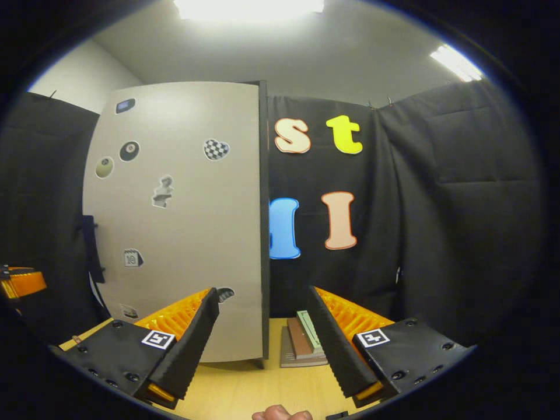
The image puts the cabinet door at column 178, row 221 at a depth of 35.9 cm.
The camera sees the point at column 293, row 172 at a depth of 100.1 cm.
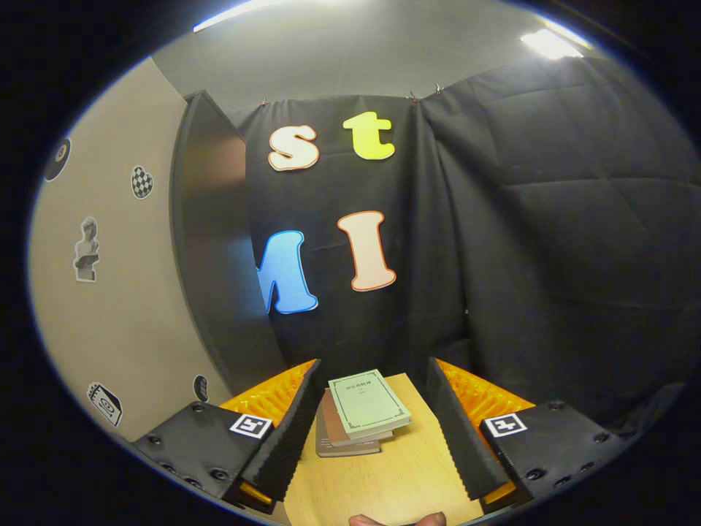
The image puts the point at column 486, row 378 at a depth of 64.1 cm.
The camera sees the point at column 282, row 174 at a depth of 70.2 cm.
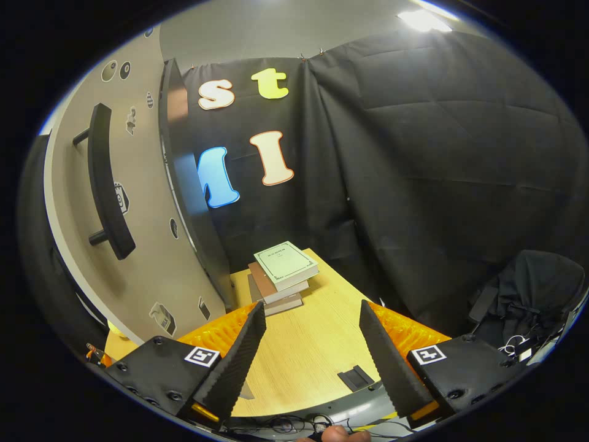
The image puts the point at column 359, row 350 at a depth of 37.2 cm.
The camera sees the point at column 252, row 299 at a depth of 59.1 cm.
